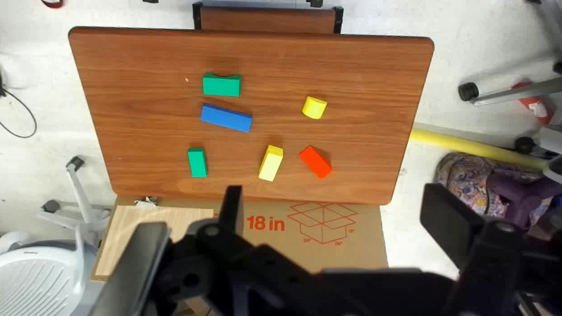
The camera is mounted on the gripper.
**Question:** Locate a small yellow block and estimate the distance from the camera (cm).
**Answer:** column 314, row 107, 58 cm

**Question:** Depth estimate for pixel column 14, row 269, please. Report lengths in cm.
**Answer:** about 117 cm

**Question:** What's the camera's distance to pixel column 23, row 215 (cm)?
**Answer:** about 180 cm

